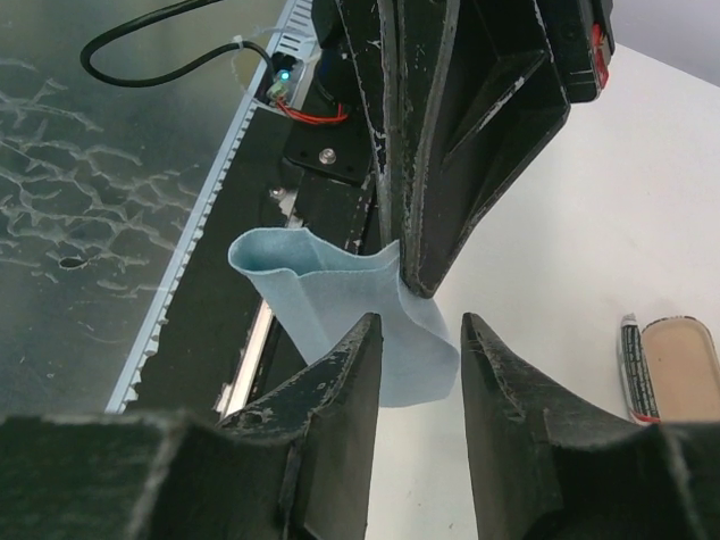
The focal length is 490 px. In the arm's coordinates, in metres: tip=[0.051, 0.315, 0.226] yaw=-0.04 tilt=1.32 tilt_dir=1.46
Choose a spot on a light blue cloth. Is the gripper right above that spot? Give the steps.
Light blue cloth: pixel (320, 284)
Going straight down, the gripper lands at: (420, 323)
Gap right in the picture ≈ -0.031 m
Gap up in the picture ≈ 0.006 m
Picture right, in the arm's axes = (cos(yaw), sin(yaw)) = (cos(-0.04), sin(-0.04)) = (0.999, -0.040)
Picture up, in the arm's axes = (-sin(yaw), cos(yaw)) = (0.040, 0.999)
Move = gap right × picture right + gap up × picture up = -0.031 × (0.999, -0.040) + 0.006 × (0.040, 0.999) = (-0.031, 0.007) m
New position = tip + move = (0.051, 0.315) + (-0.031, 0.007) = (0.020, 0.322) m
Distance to move = √((-0.031)² + 0.007²) = 0.032 m
Lined up (within 0.02 m)? 0.032 ≥ 0.02, so no
